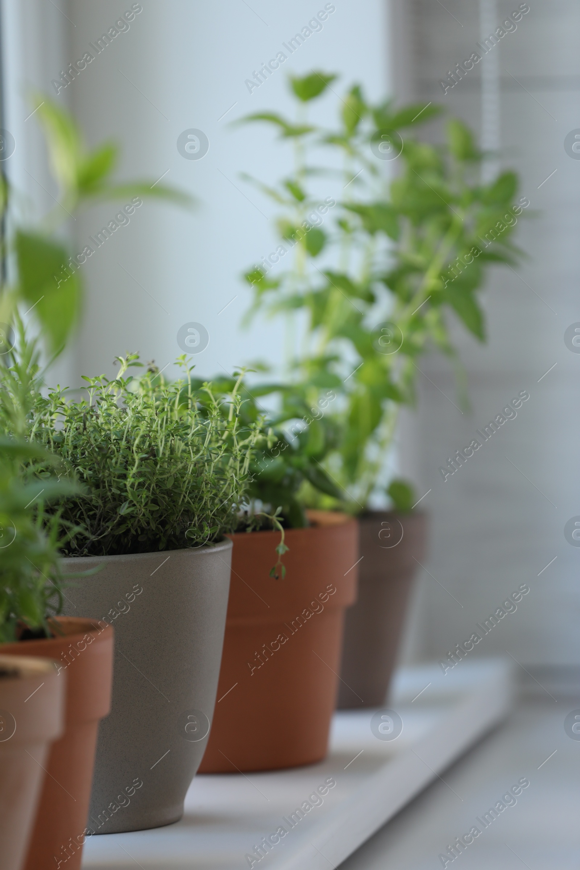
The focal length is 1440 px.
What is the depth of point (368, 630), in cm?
100.9
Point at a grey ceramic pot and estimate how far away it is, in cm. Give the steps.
Position in the image: (154, 676)
Edges: (138, 830), (169, 551)
Apparent size = sqrt((169 - 138)^2 + (830 - 551)^2) = 281 px
Real size: about 13.7 cm
Depth = focal length * real size / apparent size = 1440 * 13.7 / 281 = 70.2 cm
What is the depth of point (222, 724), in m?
0.815
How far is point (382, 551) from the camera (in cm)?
100.3
